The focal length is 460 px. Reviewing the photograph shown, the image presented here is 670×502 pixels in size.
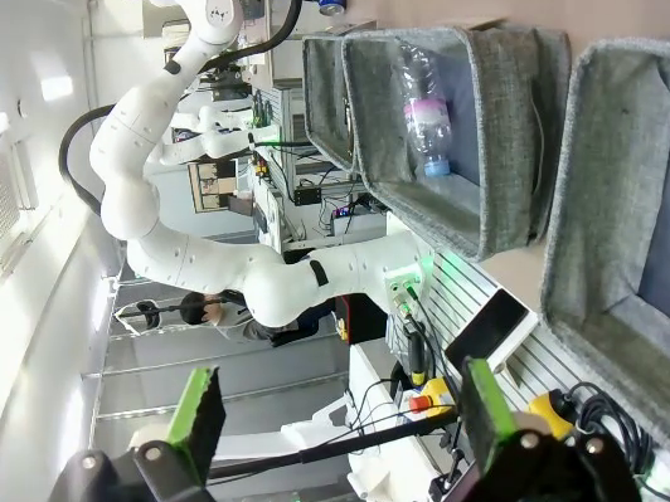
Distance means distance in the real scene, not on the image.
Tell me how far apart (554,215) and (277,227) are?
7.126ft

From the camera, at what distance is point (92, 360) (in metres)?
3.630

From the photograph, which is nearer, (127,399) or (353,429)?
(353,429)

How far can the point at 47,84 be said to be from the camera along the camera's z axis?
3.319m

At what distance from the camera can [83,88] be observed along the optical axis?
4.381m

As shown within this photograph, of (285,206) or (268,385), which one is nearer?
(285,206)

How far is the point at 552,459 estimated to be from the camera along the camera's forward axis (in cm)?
9.1

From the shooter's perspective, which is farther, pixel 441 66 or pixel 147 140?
pixel 147 140

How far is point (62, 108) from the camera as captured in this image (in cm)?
369.7

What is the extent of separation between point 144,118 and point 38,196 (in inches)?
117.26

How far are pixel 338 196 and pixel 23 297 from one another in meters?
2.222

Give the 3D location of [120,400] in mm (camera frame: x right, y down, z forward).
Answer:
(-1802, 1268, 3379)

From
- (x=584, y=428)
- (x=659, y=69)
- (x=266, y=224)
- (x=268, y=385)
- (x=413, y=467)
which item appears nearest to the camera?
(x=659, y=69)

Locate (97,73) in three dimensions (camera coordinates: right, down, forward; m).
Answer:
(-2.840, -2.115, 4.615)

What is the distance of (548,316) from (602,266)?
66mm

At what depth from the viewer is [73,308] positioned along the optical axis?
3.469 meters

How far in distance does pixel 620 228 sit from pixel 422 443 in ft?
2.500

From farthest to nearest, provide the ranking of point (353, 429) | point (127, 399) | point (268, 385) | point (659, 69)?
point (268, 385) → point (127, 399) → point (353, 429) → point (659, 69)

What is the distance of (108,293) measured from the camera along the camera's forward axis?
4530mm

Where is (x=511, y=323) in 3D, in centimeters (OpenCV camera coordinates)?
(27.8, 11.5, 66.9)

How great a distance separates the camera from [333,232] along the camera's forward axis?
99.28 inches

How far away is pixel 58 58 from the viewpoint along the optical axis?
11.763 feet

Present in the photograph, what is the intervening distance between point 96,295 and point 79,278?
45.9 cm
